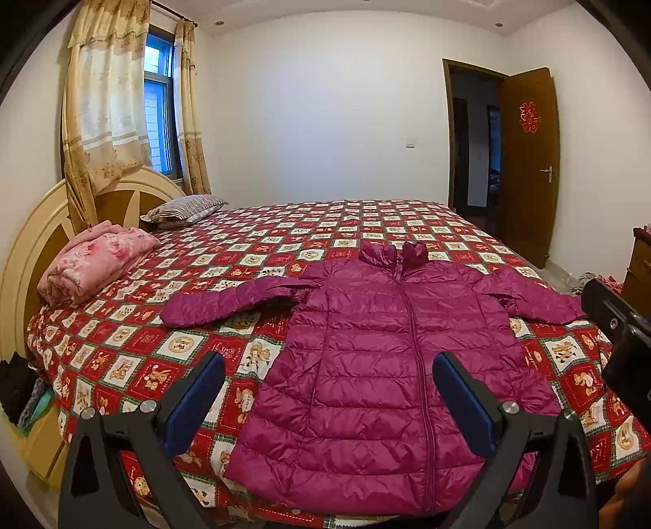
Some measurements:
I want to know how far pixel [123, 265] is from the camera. Approx. 75.6 centimeters
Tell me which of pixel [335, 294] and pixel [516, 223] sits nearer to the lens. Pixel [335, 294]
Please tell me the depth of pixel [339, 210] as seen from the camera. Approx. 135.2 centimeters
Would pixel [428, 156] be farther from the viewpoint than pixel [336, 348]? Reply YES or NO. YES
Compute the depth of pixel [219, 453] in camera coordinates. Approx. 24.1 centimeters
